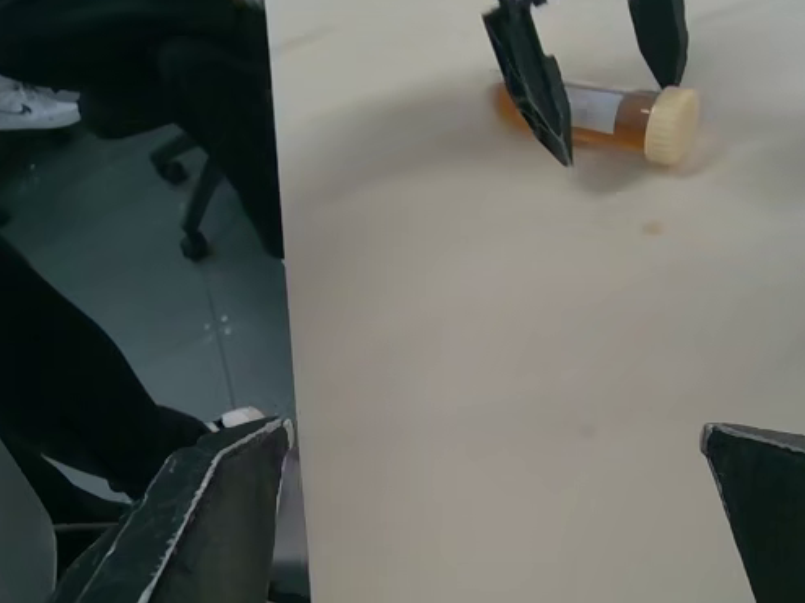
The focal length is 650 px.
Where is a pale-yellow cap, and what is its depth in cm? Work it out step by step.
Pixel: (672, 125)
Endpoints: (662, 164), (681, 89)
Span in the image = sqrt((681 - 662)^2 + (164 - 89)^2) = 77 px
Real span ≈ 3.3 cm
Depth = focal length * real span / span in the image = 650 * 3.3 / 77 = 27.9 cm
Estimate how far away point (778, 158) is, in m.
0.302
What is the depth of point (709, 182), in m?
0.303
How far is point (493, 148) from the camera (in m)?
0.345
